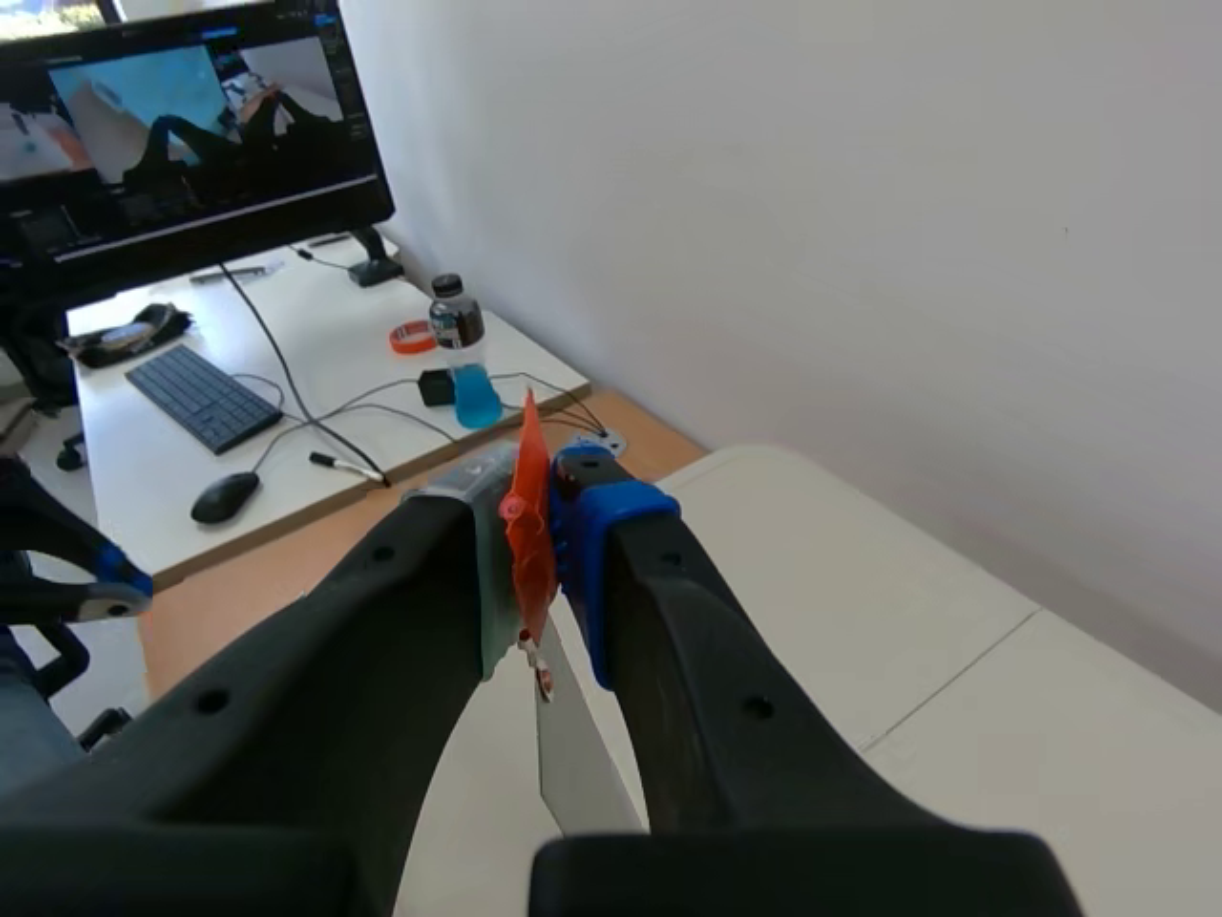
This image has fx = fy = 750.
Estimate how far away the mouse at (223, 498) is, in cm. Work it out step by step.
Real span ≈ 9.1 cm
Edge pixels: (200, 522), (250, 472)
Span in pixels = √((250 - 200)² + (522 - 472)²) = 71 px
Depth = focal length × real span / span in pixels = 750 × 9.1 / 71 = 96.1 cm
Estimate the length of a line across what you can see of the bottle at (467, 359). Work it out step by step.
Real span ≈ 22.7 cm
Edge pixels: (444, 276), (486, 425)
Span in pixels = √((486 - 444)² + (425 - 276)²) = 155 px
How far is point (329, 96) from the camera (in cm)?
123.9
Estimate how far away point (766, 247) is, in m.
0.773
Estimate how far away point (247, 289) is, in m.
1.604
